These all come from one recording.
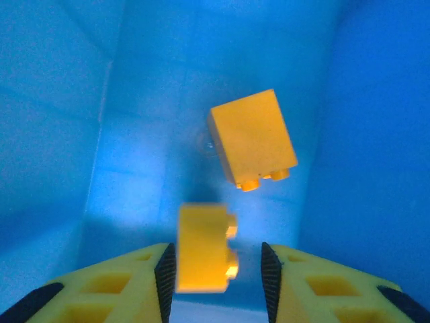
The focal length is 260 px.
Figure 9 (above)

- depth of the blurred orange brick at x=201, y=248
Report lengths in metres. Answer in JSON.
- {"result_m": 0.110}
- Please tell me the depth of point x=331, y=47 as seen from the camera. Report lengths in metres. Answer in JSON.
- {"result_m": 0.156}
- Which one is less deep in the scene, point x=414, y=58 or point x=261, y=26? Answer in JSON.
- {"result": "point x=414, y=58"}
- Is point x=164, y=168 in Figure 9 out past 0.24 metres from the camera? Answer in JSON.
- {"result": false}
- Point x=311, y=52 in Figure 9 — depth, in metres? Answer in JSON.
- {"result_m": 0.155}
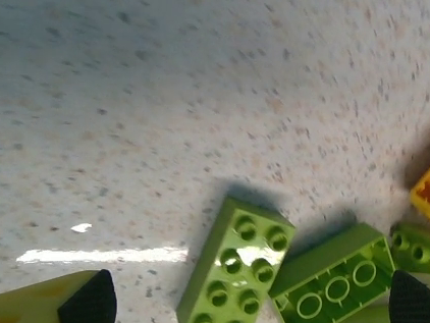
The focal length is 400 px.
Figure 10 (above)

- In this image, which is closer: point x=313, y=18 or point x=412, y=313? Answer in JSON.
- {"result": "point x=412, y=313"}
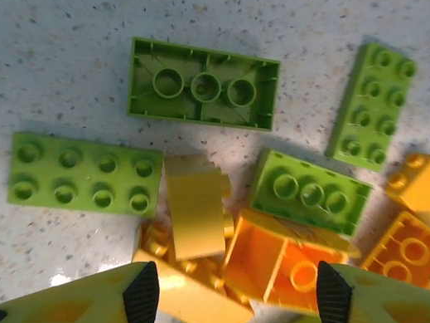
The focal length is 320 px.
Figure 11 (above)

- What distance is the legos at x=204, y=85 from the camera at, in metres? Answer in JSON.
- {"result_m": 0.145}
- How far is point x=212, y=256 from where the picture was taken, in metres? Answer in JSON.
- {"result_m": 0.161}
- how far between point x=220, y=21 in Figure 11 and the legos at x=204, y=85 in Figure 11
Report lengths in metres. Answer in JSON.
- {"result_m": 0.036}
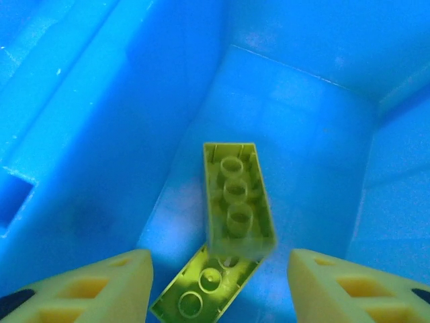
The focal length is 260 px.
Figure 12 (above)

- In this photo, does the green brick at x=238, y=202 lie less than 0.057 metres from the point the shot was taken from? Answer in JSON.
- {"result": false}
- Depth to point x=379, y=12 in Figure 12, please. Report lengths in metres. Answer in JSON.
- {"result_m": 0.147}
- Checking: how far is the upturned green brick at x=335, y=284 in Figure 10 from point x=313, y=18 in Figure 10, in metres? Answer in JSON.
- {"result_m": 0.131}
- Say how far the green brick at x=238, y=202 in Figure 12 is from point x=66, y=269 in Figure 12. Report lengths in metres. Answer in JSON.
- {"result_m": 0.077}
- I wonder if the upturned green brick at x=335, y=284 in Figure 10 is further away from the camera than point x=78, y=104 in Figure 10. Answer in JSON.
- {"result": true}
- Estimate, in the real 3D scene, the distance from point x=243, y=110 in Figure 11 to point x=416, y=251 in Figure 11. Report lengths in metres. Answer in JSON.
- {"result_m": 0.124}
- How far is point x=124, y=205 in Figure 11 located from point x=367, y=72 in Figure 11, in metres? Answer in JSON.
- {"result_m": 0.140}
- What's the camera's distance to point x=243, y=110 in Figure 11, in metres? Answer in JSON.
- {"result_m": 0.156}
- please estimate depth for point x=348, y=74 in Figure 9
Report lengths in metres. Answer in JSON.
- {"result_m": 0.135}
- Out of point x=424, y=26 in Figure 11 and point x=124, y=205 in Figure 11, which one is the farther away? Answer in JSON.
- {"result": "point x=424, y=26 in Figure 11"}
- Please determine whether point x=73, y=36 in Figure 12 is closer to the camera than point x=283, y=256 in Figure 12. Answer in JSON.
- {"result": true}
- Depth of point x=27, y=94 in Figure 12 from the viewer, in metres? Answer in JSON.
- {"result_m": 0.067}
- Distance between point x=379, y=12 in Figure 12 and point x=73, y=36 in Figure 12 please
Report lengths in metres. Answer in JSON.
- {"result_m": 0.159}
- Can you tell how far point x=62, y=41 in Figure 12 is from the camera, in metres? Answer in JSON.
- {"result_m": 0.073}
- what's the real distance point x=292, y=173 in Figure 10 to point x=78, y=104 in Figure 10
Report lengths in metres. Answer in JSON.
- {"result_m": 0.103}
